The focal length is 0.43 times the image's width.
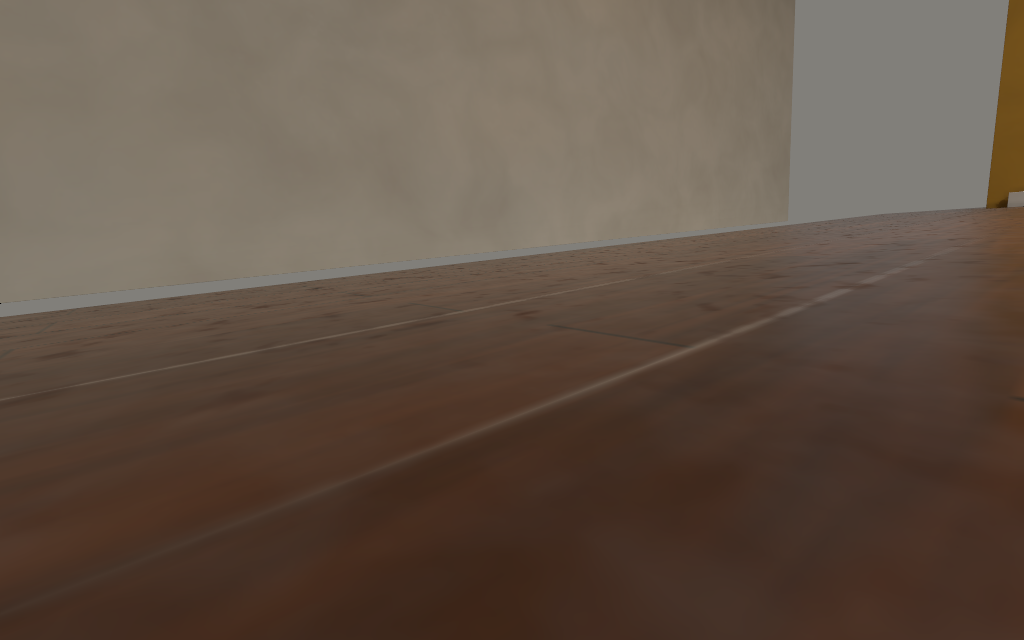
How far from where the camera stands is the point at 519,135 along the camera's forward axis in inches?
84.79

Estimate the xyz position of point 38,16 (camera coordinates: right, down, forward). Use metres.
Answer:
(-1.215, -0.779, 1.177)

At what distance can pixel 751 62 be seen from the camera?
3394 millimetres

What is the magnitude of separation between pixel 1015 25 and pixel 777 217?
5.397 feet

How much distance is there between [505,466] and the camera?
5.97 inches

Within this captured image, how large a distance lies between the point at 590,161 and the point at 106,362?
239.4cm

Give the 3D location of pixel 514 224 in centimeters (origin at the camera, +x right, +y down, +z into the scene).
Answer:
(1.2, -45.5, 218.7)

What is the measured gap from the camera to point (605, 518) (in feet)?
0.40

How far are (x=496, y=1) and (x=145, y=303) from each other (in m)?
1.89

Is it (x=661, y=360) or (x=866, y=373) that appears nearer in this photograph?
(x=866, y=373)

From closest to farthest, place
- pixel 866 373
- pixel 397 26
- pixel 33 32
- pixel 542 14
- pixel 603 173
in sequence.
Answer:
pixel 866 373
pixel 33 32
pixel 397 26
pixel 542 14
pixel 603 173

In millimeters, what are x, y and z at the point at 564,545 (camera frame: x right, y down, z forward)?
(13, 55, 111)

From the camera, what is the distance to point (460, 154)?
1971 mm

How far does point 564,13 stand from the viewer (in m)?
2.25

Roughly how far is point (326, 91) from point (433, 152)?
1.459ft

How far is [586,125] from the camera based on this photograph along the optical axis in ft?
7.92

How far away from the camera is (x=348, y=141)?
1680mm

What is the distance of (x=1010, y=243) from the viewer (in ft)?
2.38

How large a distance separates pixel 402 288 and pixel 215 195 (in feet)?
3.52

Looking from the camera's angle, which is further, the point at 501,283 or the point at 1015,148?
the point at 1015,148

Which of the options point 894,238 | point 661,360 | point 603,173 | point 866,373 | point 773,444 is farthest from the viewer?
point 603,173

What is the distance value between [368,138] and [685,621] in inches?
74.18
